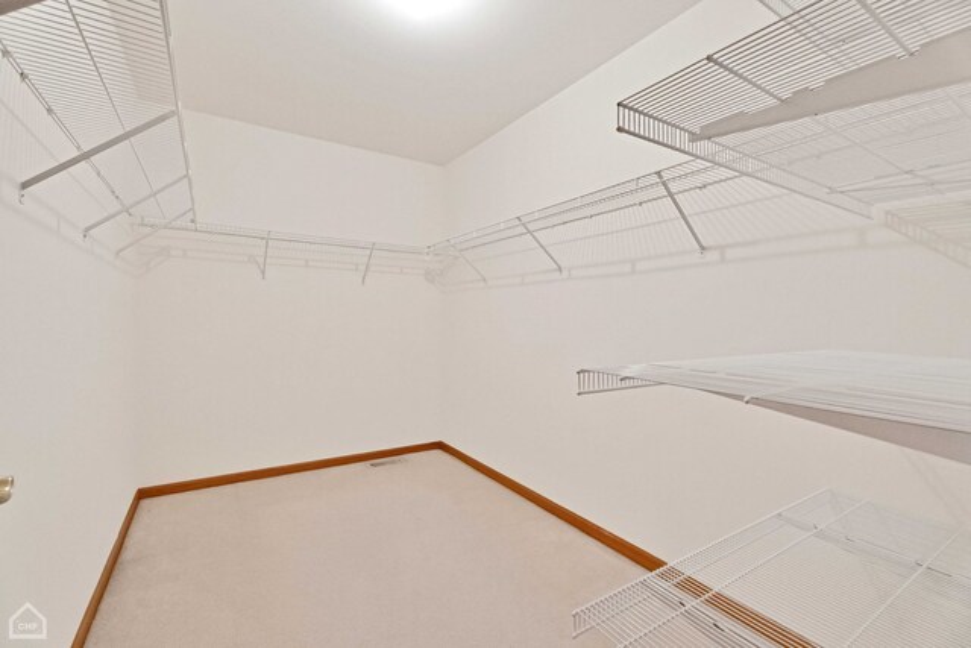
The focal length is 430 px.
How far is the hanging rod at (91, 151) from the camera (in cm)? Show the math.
Opposite edges: (18, 188), (176, 111)
True span ≈ 44.3 cm
Span in the image = √((176 - 18)² + (188 - 111)²) = 176 px
Distance from the camera = focal length · true span / span in the image = 430 · 44.3 / 176 = 108.2 cm
